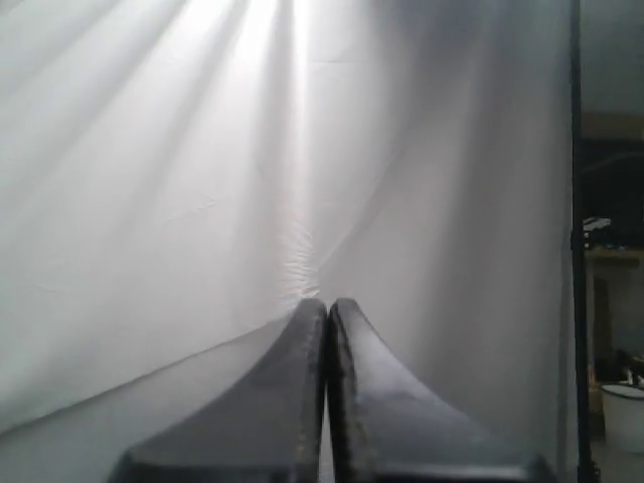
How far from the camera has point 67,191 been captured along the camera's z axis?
0.851 m

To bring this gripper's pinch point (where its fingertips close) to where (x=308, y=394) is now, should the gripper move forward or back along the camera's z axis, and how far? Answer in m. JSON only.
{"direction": "back", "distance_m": 0.045}

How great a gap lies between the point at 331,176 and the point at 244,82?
230mm

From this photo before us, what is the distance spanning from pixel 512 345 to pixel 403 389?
3.058 feet

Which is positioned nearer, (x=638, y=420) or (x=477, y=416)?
(x=477, y=416)

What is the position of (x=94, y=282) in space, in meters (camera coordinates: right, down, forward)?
(-0.388, 0.104, 0.853)

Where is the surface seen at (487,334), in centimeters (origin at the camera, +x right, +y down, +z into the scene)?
(30.5, 20.8, 91.4)

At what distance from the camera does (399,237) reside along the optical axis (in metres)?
0.897

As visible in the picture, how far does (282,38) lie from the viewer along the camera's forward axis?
35.11 inches

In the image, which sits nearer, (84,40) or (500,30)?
(84,40)

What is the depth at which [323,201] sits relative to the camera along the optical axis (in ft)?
2.894

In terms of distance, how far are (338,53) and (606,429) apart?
233.2cm

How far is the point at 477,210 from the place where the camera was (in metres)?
0.915

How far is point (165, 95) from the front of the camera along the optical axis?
0.873 meters

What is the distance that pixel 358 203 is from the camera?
890mm

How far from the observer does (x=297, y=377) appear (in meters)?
0.079

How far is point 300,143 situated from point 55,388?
0.593m

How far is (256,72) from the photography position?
0.890 metres

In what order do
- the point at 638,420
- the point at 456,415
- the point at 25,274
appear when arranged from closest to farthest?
the point at 456,415 → the point at 25,274 → the point at 638,420

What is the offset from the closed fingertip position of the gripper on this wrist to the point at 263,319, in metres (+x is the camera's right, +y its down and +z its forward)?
(-0.105, 0.140, 0.757)

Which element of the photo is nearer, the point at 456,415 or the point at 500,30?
the point at 456,415

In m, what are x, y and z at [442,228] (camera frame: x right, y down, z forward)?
(0.221, 0.014, 0.907)

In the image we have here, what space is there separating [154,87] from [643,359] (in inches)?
117.85

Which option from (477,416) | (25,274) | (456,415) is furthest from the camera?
(477,416)

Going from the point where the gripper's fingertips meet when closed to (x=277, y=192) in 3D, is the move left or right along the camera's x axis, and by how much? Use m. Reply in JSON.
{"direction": "left", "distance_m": 0.080}

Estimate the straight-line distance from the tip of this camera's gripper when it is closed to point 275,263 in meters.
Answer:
0.759

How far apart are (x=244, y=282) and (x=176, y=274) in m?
0.117
